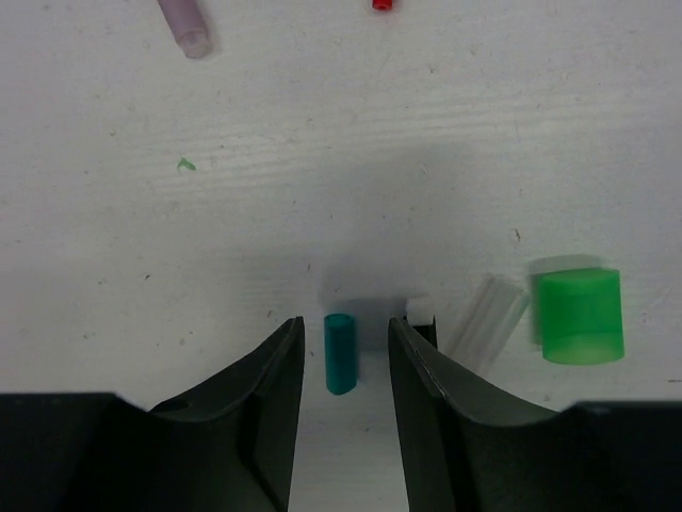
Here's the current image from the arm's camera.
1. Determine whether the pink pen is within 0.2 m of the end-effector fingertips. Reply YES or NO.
YES
